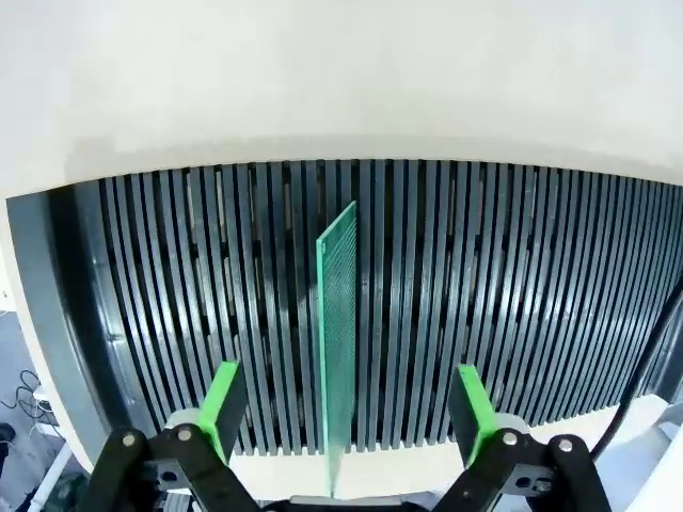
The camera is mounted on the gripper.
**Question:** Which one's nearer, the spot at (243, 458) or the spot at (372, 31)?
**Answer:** spot at (372, 31)

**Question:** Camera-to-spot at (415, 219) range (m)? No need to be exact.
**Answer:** 0.18

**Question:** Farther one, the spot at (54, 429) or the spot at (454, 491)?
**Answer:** spot at (54, 429)

